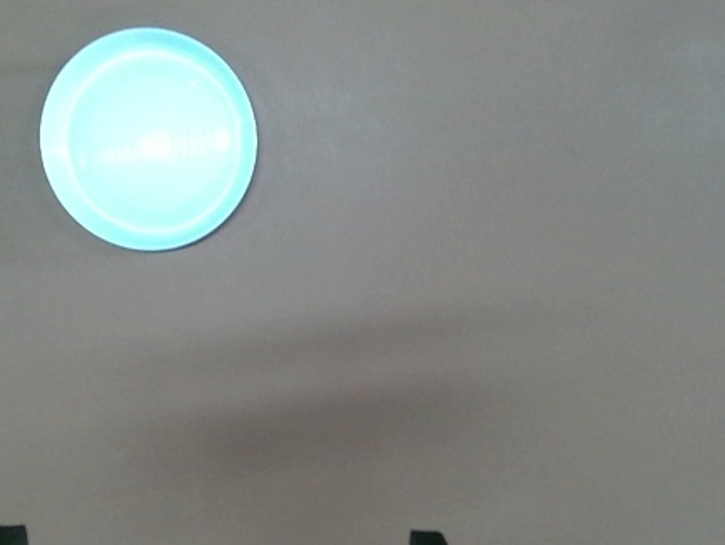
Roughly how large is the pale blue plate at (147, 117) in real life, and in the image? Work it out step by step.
True size ≈ 18.7 cm
Opposite edges: (148, 29), (148, 249)
Size in the image = 249 − 29 = 220 px
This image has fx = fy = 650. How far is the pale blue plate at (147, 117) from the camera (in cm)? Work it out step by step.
Depth = focal length × true size / size in the image = 650 × 18.7 / 220 = 55.2 cm
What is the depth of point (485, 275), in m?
0.590
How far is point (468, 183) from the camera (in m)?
0.578
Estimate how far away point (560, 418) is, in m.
0.610
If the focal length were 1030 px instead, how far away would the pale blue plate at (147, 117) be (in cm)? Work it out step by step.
Depth = focal length × true size / size in the image = 1030 × 18.7 / 220 = 87.5 cm
